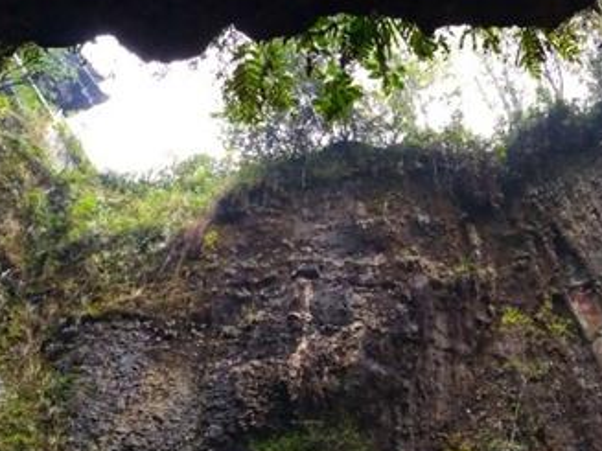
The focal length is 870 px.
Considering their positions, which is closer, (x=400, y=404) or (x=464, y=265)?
(x=400, y=404)

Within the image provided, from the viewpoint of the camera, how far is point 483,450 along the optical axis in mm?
13582

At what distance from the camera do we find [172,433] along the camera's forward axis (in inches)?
547

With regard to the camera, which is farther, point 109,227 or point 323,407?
point 109,227

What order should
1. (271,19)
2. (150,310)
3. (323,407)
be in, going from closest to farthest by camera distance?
(271,19) → (323,407) → (150,310)

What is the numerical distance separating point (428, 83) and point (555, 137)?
3335 mm

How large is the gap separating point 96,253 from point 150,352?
9.20 feet

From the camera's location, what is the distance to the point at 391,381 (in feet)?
46.1

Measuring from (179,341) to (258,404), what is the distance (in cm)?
237

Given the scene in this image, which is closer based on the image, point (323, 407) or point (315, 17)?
point (315, 17)

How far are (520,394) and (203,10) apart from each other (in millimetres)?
12011

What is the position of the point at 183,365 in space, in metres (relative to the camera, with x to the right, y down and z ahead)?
(-1.99, 2.39, 15.04)

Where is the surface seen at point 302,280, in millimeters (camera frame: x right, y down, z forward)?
(41, 1002, 15810)

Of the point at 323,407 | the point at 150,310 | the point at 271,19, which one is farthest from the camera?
the point at 150,310

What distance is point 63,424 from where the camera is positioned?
536 inches

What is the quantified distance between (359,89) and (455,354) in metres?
11.1

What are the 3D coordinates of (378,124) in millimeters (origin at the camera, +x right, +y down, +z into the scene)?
(1651, -2156, 18515)

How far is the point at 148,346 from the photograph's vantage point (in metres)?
15.3

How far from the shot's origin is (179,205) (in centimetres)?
1877

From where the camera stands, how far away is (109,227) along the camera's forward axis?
57.9 feet

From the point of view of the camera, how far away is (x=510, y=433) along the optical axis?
13914 millimetres

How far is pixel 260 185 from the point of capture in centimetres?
1788

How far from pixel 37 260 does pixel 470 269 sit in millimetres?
8129
